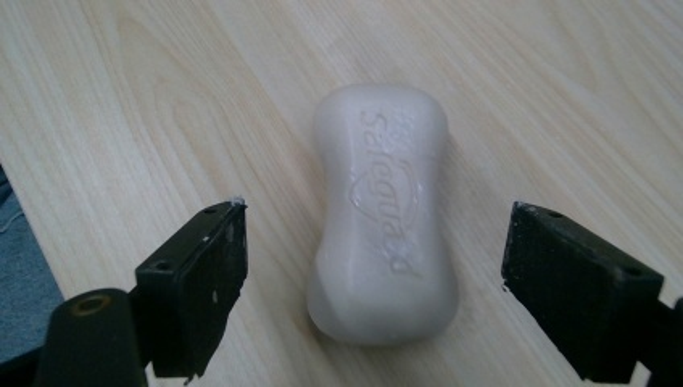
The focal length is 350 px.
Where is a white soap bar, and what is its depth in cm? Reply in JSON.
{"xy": [382, 287], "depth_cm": 10.9}
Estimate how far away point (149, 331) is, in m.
0.065
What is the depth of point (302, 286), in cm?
13.7
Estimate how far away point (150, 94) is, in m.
0.153
